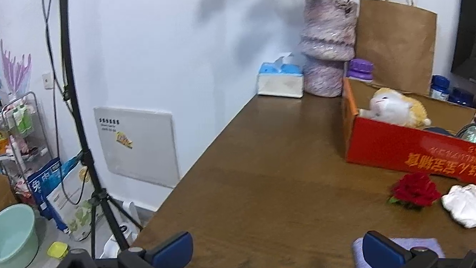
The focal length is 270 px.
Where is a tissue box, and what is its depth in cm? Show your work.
Pixel: (279, 80)
Edge pixels: (257, 77), (303, 80)
Span in the image = sqrt((303 - 257)^2 + (80 - 77)^2) = 46 px
Actual span: about 10.0 cm
Distance from the camera = focal length * actual span / span in the image = 270 * 10.0 / 46 = 58.7 cm
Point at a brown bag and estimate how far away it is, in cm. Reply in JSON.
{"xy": [396, 34], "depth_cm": 52.9}
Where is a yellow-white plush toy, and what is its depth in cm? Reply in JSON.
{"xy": [390, 105], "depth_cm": 35.2}
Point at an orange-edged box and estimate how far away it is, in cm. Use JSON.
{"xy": [387, 146], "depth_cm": 33.5}
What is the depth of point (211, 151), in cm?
36.7
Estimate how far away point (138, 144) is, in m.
0.948
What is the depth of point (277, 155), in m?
0.371
